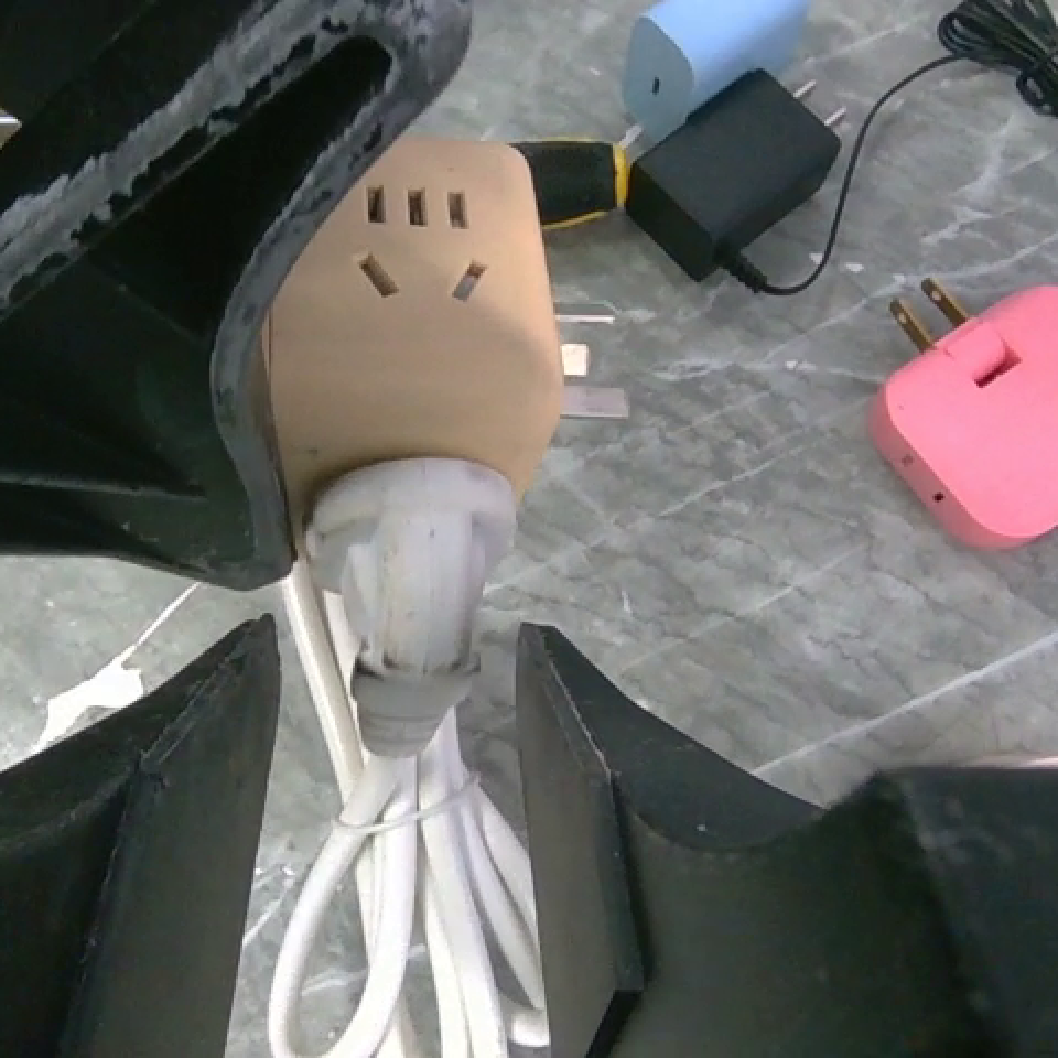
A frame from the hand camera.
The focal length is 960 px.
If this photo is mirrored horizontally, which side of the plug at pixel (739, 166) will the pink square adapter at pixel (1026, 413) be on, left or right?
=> left
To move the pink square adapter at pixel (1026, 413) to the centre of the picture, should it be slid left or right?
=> left
